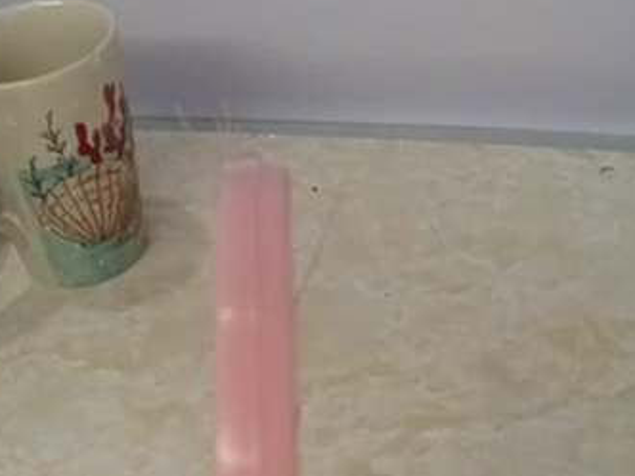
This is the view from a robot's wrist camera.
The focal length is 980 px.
Quick check: how far is pixel (557, 331) from pixel (517, 81) in millimetres? Roughly is fine. Write numbers in words. Answer: two hundred three millimetres
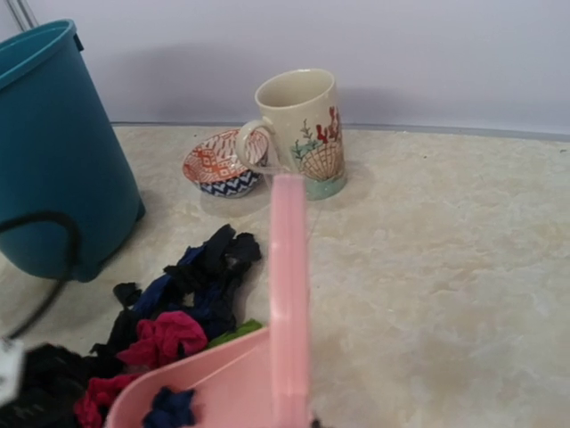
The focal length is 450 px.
Quick check: how far is pixel (179, 113) from pixel (349, 316) in millimetres? Roughly is fine. Write numbers in words. Answer: five hundred sixty-four millimetres
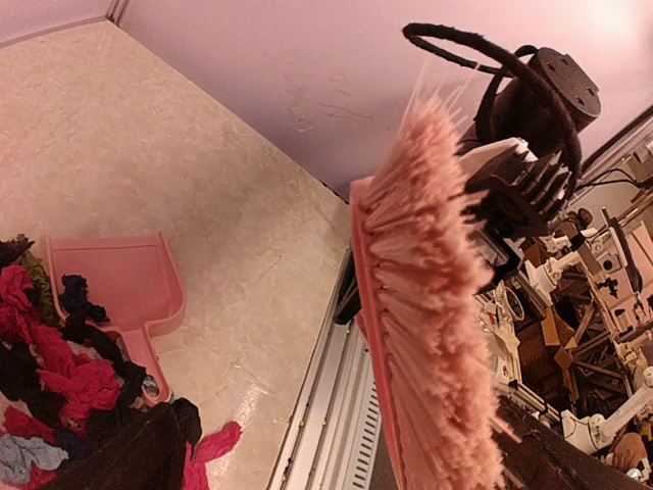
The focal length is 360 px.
Quick check: how far is pixel (610, 300) from pixel (573, 355) in millimetres? Roughly is fine. Write numbers in words. Answer: one thousand one hundred seven millimetres
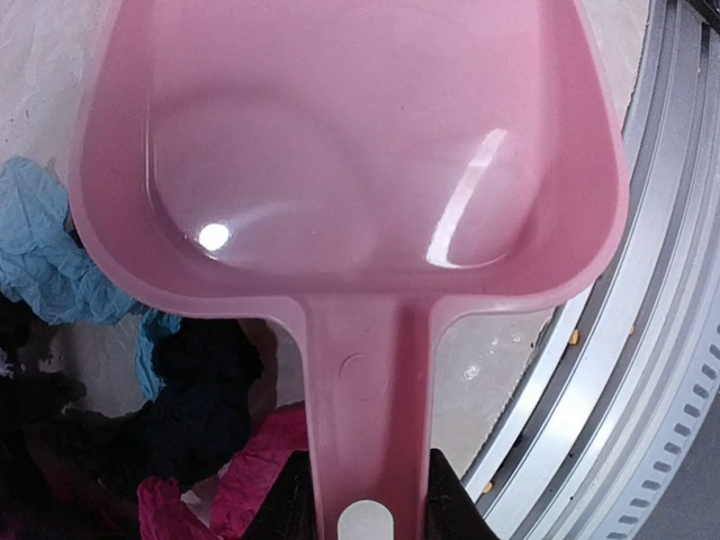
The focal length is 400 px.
Quick check: how far is pixel (333, 26) from pixel (430, 244) in millimetres? Roughly is fine. Write numbers in words. Answer: eighty-two millimetres
